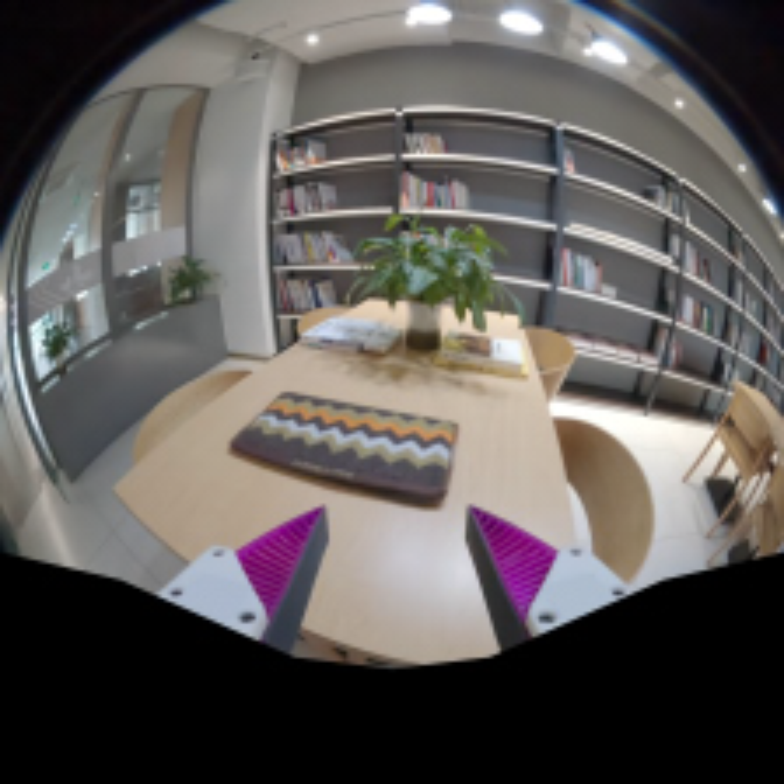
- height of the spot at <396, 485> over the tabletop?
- About 1.9 cm.
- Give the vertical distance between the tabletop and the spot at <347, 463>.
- About 1.8 cm.
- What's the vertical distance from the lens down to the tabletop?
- About 30.0 cm.
